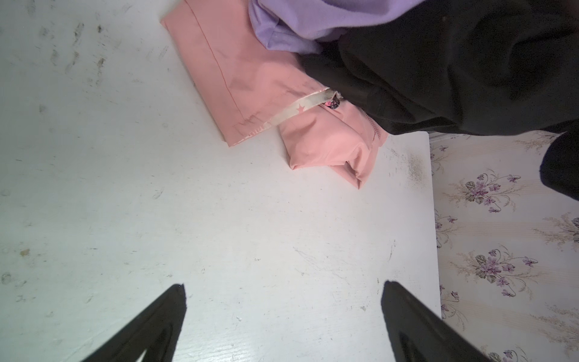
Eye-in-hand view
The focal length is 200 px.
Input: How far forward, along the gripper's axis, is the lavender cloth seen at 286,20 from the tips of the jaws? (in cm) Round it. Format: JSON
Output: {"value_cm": 15}
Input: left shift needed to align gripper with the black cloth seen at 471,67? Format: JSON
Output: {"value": false}
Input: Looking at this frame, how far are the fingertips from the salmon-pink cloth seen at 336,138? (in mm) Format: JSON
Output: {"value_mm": 212}
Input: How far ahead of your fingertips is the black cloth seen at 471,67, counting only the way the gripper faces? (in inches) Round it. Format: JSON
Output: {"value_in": 4}
